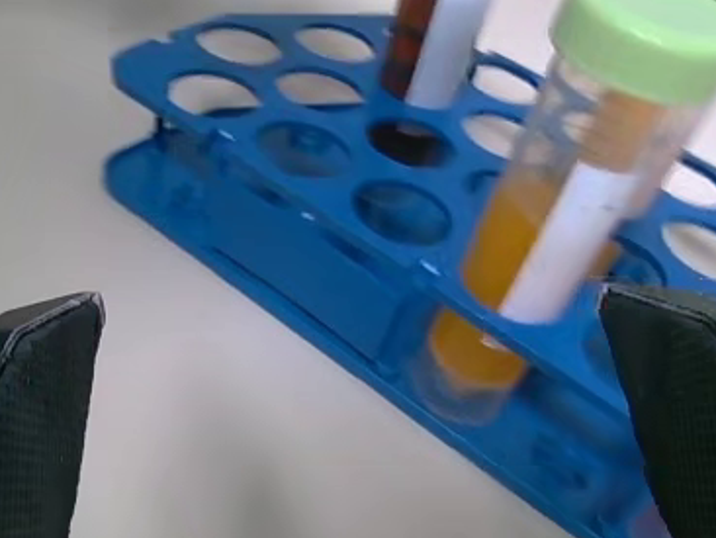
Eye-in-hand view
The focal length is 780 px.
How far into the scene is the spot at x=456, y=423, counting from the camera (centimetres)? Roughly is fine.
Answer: approximately 21 centimetres
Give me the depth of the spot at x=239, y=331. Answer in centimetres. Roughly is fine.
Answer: approximately 22 centimetres
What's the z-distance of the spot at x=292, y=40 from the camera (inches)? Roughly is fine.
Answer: approximately 10 inches
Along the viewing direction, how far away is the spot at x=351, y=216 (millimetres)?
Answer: approximately 204 millimetres
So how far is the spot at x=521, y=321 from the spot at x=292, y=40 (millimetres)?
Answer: approximately 134 millimetres
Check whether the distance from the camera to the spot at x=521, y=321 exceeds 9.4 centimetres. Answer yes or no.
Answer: yes
